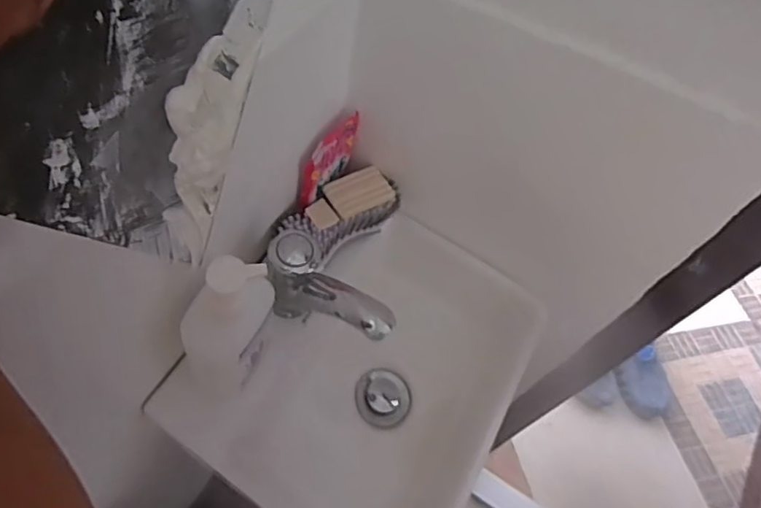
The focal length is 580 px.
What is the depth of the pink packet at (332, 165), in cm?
65.7
